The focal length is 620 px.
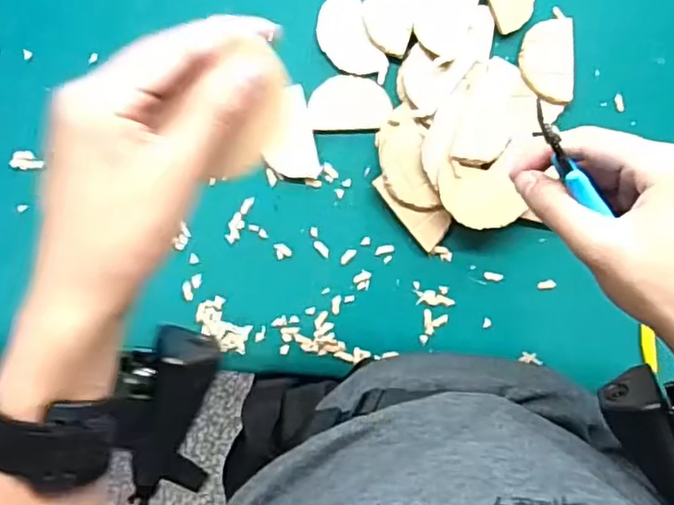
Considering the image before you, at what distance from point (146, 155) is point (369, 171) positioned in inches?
10.41

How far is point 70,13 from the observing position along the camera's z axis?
496mm

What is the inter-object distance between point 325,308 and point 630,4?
0.355 meters

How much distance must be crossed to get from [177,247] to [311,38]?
194 mm

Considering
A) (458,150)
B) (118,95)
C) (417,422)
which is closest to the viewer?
(118,95)

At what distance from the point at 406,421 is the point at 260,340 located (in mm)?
197

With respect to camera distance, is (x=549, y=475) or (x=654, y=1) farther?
(x=654, y=1)

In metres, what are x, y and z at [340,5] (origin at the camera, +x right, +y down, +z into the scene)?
(0.004, -0.197, 0.478)

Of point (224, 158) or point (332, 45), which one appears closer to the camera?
point (224, 158)

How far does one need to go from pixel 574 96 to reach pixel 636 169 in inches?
9.78

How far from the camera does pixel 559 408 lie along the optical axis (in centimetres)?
36.0

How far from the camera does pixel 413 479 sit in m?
0.257

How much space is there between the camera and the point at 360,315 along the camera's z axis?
0.490 meters

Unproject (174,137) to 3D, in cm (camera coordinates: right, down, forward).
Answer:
(-6.2, -4.5, 24.5)

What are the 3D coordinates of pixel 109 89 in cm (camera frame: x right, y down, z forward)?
(-8.4, -6.2, 23.6)

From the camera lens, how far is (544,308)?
472 millimetres

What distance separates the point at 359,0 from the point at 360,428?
0.326 metres

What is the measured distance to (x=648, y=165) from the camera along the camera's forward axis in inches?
9.72

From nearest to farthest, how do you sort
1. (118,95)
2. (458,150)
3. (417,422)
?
(118,95)
(417,422)
(458,150)

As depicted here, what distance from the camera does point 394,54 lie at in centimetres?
47.4

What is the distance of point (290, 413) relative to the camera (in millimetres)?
428

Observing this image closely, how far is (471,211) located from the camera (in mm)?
450
